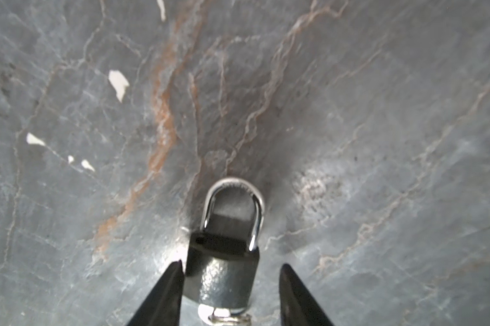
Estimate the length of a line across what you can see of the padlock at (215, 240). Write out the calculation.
Actual size ≈ 3.0 cm
Edge pixels: (190, 235), (258, 249)
Size in the image = √((258 - 190)² + (249 - 235)²) = 69 px
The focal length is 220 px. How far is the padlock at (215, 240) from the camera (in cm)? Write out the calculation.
Depth = focal length × actual size / size in the image = 220 × 3.0 / 69 = 9.6 cm
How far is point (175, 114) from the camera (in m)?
0.090
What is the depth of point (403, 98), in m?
0.083
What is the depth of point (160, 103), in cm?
8.9
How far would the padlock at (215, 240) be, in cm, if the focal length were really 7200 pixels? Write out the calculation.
Depth = focal length × actual size / size in the image = 7200 × 3.0 / 69 = 313.0 cm
